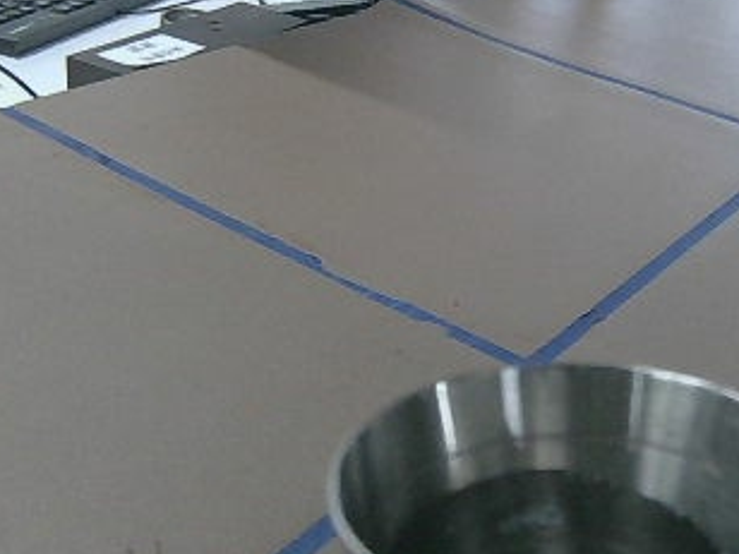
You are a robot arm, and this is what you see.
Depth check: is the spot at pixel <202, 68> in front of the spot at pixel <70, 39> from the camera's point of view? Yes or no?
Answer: Yes
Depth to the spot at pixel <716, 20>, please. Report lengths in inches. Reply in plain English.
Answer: Depth: 42.0 inches.
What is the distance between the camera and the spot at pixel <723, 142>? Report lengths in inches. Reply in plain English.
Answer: About 31.2 inches.
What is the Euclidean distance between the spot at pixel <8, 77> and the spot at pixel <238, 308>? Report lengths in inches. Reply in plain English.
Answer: Estimated: 23.3 inches.
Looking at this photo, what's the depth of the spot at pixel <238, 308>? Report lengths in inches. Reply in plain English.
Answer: Somewhere near 21.6 inches.
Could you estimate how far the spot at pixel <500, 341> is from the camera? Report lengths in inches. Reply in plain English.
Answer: Approximately 21.2 inches.
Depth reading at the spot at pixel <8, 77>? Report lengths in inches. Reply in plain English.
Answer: Approximately 41.0 inches.
